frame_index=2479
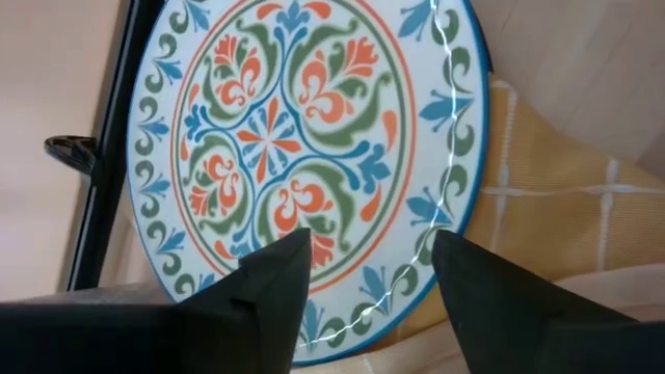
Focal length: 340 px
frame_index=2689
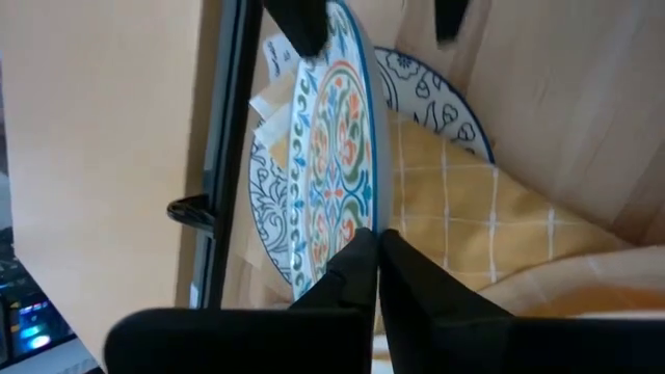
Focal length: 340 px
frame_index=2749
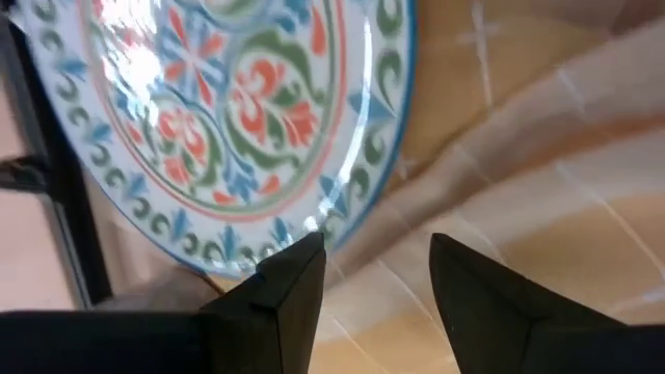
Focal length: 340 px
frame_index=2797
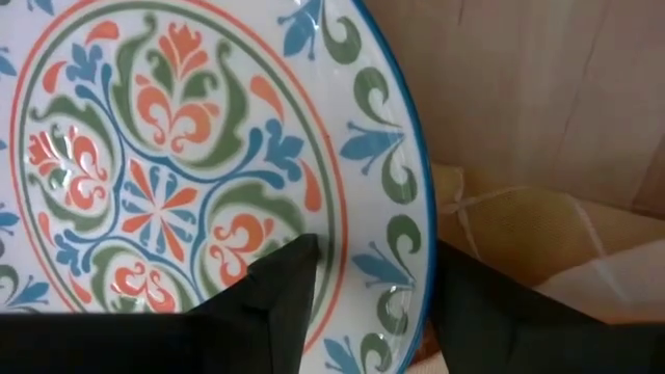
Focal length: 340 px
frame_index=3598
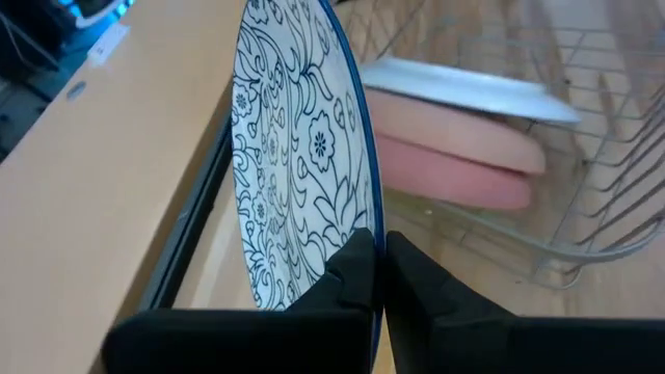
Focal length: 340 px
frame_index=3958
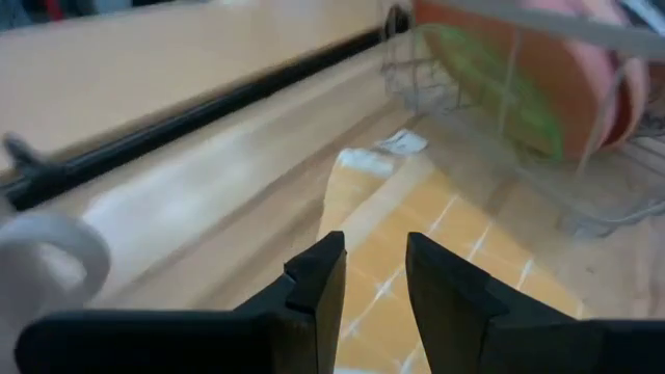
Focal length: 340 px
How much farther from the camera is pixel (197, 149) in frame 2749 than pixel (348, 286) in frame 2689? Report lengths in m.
0.105m
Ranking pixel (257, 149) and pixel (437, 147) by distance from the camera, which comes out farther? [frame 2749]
pixel (257, 149)
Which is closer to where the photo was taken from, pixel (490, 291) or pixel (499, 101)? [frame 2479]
pixel (490, 291)
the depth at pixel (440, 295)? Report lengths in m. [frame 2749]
0.092m
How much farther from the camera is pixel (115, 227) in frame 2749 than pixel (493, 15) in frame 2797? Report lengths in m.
0.176m
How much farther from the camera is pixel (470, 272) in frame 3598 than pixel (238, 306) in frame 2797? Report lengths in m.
0.239m
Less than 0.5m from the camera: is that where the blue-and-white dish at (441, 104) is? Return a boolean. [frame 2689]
true
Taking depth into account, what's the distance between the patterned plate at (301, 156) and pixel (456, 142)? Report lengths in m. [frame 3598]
0.104m
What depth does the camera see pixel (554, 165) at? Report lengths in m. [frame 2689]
0.198m
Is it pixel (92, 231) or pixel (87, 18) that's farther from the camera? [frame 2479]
pixel (87, 18)
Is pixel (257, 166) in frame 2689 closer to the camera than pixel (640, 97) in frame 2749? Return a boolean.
false
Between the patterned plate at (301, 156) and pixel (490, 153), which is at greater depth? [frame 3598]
pixel (490, 153)
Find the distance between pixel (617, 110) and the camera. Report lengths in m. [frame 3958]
0.230m
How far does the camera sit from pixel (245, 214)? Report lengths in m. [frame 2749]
0.172m
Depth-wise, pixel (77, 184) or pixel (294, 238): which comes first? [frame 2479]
pixel (294, 238)
